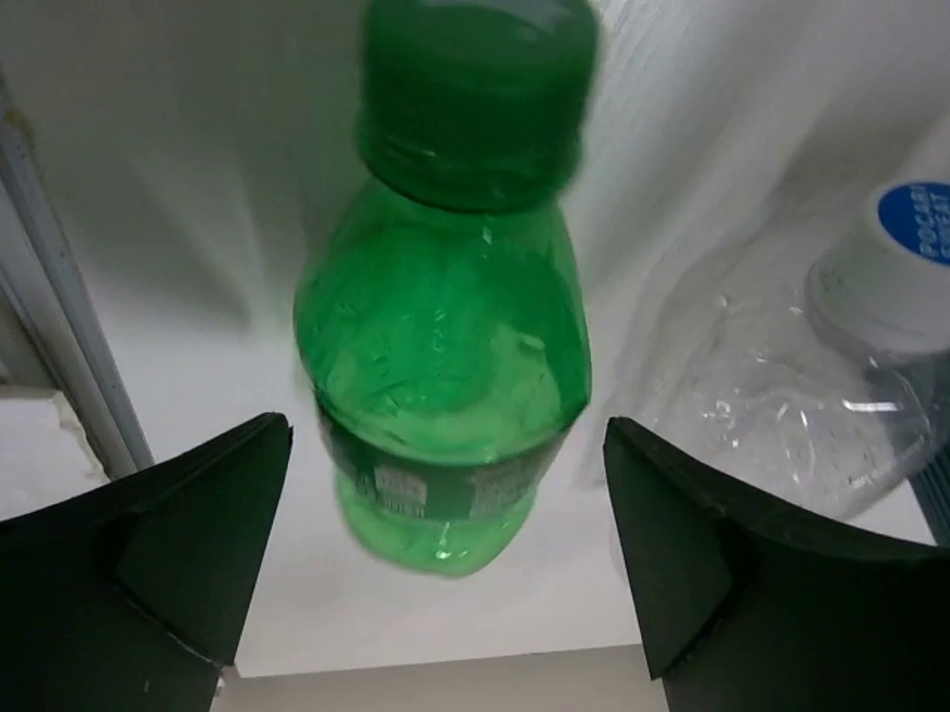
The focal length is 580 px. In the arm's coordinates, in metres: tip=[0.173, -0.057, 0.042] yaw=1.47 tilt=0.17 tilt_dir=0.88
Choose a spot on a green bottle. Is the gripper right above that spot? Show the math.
Green bottle: at (440, 325)
Where the gripper would land: (429, 320)
Error right in the picture ≈ 0.001 m
Error up in the picture ≈ 0.046 m
Picture right, in the arm's axes = (cos(yaw), sin(yaw)) = (cos(1.47), sin(1.47)) = (0.101, 0.995)
Picture up, in the arm's axes = (-sin(yaw), cos(yaw)) = (-0.995, 0.101)
Move = error right × picture right + error up × picture up = 0.001 × (0.101, 0.995) + 0.046 × (-0.995, 0.101) = (-0.046, 0.006) m
Target = tip + move = (0.173, -0.057) + (-0.046, 0.006) = (0.127, -0.051) m
Length of the move = √((-0.046)² + 0.006²) = 0.046 m
Lined up (within 0.02 m)? 0.046 ≥ 0.02, so no
